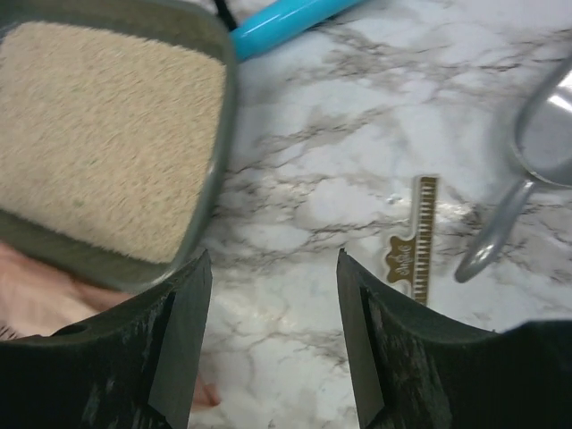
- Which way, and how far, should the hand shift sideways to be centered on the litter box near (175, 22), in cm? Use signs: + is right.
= -9.5
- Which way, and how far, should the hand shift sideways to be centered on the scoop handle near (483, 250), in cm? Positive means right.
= 15.4
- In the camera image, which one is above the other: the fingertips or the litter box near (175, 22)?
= The litter box near (175, 22)
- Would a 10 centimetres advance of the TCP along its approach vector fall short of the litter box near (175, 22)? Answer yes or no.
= Yes
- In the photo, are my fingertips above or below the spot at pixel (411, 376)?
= Above
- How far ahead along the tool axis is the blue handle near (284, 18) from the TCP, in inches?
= 10.0
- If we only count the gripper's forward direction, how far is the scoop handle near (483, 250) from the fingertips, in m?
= 0.067
